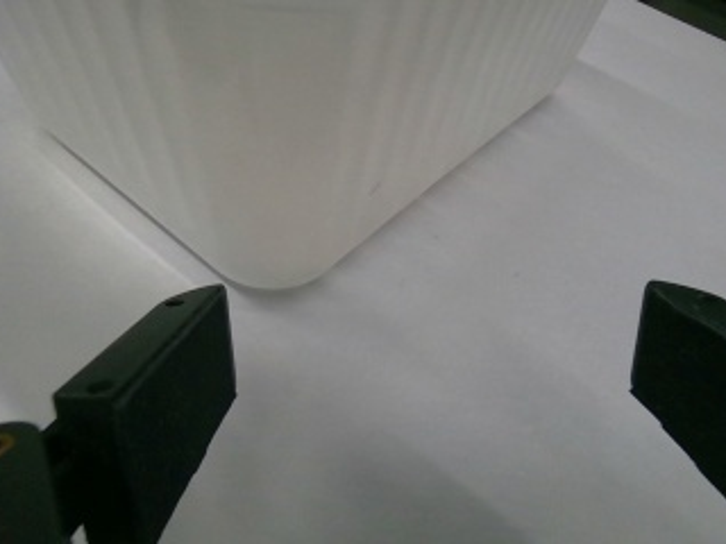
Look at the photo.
What depth does the camera see the spot at <477, 239> at (inches)?
7.2 inches
distance camera the tub at <286, 125>
Answer in inches.
3.8 inches
closest to cam between the spot at <80, 211> and the spot at <41, 55>?
the spot at <41, 55>
Which object lies further away from the lens, the spot at <541, 225> or the spot at <436, 60>?
the spot at <541, 225>
How far is the spot at <409, 366> from me, looking through this camera (inches)?
5.7 inches
